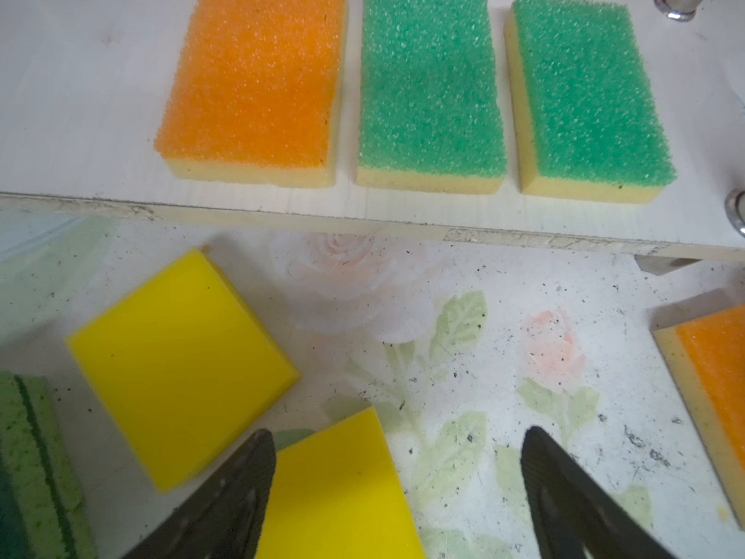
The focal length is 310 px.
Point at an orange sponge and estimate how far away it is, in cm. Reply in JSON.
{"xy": [251, 119], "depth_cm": 13.5}
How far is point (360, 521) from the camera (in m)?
0.14
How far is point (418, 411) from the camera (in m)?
0.18
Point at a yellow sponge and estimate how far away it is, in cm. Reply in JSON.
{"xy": [186, 369], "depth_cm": 15.0}
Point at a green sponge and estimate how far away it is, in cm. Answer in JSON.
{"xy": [593, 148], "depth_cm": 14.9}
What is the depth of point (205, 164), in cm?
13.3
